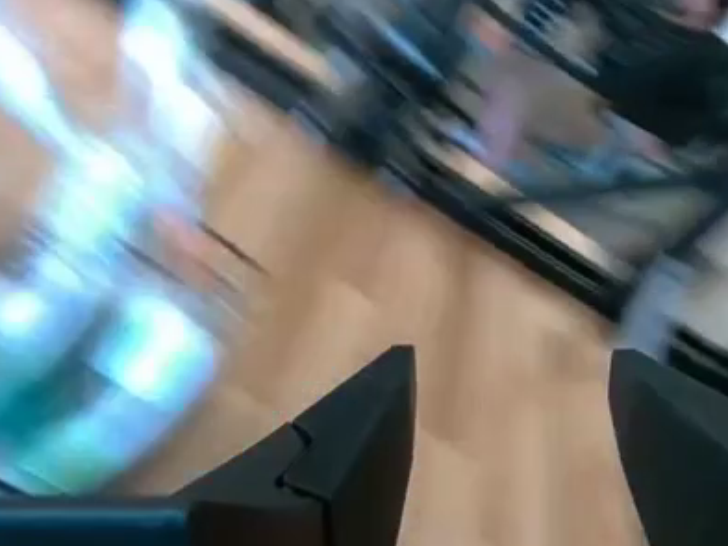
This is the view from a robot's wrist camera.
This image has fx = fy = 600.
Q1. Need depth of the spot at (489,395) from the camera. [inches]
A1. roughly 19.7 inches

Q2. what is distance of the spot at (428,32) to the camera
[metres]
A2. roughly 0.592 metres

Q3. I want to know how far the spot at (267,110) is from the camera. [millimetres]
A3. roughly 654 millimetres

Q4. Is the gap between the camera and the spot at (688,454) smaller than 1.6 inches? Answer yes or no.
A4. no

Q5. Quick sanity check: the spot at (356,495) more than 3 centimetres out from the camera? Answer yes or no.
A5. yes

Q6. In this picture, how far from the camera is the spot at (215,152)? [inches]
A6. roughly 21.8 inches

